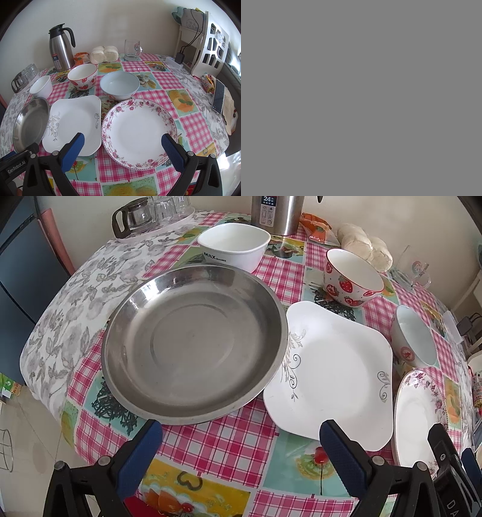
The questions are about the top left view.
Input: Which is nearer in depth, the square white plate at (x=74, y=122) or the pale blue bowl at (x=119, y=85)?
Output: The square white plate is closer.
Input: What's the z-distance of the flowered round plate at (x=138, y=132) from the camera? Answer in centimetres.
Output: 21.9 cm from the camera.
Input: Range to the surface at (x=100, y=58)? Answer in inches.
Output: It's 16.4 in away.
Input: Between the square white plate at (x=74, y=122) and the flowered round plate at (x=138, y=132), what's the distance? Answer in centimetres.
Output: Roughly 17.5 cm.
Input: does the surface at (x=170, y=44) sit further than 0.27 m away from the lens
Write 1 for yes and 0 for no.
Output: 1
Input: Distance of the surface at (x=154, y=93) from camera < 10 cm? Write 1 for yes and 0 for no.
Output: 0
